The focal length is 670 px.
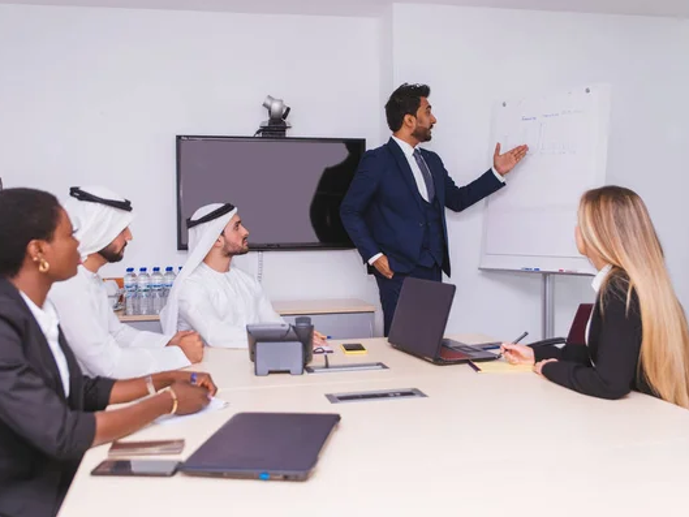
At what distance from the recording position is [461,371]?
7.52 feet

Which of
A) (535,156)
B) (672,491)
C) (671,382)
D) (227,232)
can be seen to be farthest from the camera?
(535,156)

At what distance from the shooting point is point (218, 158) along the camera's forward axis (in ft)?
14.5

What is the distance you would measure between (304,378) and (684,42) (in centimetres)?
418

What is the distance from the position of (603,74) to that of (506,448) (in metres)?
3.95

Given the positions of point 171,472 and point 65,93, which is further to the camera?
point 65,93

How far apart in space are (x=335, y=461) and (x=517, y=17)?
3.99 meters

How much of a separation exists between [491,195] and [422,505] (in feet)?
11.5

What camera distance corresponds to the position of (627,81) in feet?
15.7

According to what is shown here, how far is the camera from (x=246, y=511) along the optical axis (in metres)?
1.18

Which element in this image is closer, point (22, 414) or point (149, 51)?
point (22, 414)

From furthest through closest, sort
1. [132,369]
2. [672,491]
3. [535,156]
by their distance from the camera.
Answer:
[535,156], [132,369], [672,491]

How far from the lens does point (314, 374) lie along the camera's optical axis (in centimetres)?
227

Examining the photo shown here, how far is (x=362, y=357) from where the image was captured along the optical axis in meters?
2.56

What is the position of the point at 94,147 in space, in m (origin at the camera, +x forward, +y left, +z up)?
(4.37, 1.64, 0.73)

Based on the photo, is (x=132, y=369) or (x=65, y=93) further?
(x=65, y=93)

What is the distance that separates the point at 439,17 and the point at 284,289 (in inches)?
83.0

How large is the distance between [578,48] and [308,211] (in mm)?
2212

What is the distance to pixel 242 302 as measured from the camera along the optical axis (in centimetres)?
330

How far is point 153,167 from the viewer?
14.6ft

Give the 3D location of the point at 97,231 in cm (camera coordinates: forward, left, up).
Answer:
(266, 99, 11)

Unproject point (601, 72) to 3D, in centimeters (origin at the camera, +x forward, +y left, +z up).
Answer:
(474, -180, 131)

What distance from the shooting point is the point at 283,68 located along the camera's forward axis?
4.59 m
